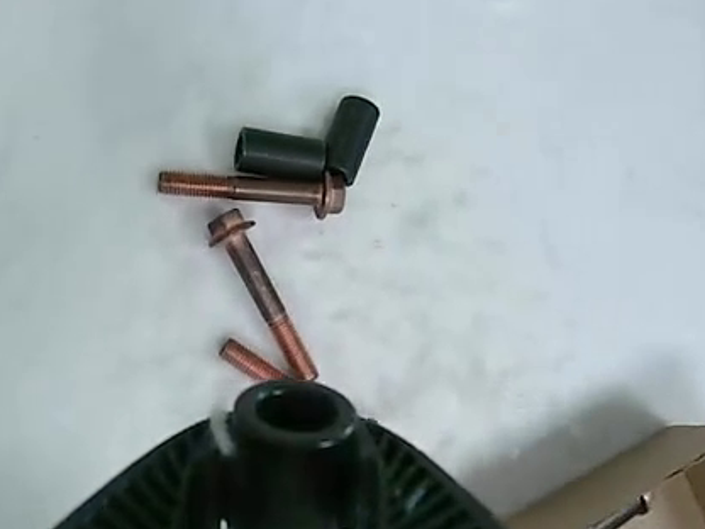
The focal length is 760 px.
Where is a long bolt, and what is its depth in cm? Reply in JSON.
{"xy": [227, 228], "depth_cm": 29.0}
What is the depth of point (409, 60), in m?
0.337
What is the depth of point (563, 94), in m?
0.357
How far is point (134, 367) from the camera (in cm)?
28.8
